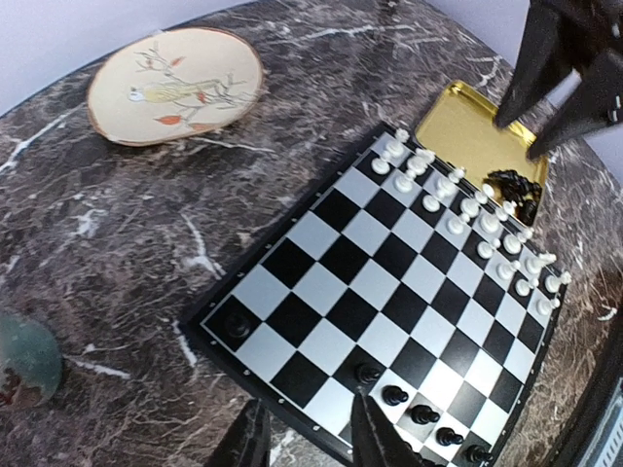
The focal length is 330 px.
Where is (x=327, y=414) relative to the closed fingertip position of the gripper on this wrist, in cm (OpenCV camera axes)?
(1.5, 7.4, 12.1)

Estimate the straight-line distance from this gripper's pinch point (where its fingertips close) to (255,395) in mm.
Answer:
139

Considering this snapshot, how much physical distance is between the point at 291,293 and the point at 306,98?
22.7 centimetres

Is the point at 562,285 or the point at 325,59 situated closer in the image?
the point at 562,285

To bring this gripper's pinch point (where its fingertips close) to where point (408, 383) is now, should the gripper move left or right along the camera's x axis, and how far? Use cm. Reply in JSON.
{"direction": "right", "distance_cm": 7.8}

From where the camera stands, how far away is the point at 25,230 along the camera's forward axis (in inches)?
9.81

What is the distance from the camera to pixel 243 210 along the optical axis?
290 millimetres

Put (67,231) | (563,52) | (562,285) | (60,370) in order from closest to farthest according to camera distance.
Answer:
(563,52), (60,370), (67,231), (562,285)

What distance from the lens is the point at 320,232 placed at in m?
0.27

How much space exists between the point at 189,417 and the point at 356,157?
10.58 inches

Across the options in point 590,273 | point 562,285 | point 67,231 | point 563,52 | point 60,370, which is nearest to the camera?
point 563,52

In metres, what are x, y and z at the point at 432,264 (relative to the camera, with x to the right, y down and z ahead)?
(0.112, 0.025, 0.274)

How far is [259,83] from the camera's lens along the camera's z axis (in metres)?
0.33

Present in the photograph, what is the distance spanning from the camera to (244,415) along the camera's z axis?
0.259ft

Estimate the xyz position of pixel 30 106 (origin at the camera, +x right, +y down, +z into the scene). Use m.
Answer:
(-0.353, -0.166, 0.310)

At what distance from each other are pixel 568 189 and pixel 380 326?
373 mm

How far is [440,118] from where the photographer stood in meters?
0.38

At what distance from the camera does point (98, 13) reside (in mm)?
319

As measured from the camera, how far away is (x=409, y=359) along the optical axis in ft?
0.78

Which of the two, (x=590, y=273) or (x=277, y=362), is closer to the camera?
(x=277, y=362)

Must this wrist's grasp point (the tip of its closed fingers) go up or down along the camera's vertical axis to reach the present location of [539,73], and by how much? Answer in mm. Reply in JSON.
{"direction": "up", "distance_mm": 139}

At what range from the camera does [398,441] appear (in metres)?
0.07

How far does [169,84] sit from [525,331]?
450 mm

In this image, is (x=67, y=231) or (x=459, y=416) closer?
(x=459, y=416)

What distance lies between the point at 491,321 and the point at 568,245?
0.20 m

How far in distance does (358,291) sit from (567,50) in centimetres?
22.2

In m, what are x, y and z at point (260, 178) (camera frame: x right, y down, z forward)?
(-0.040, -0.052, 0.306)
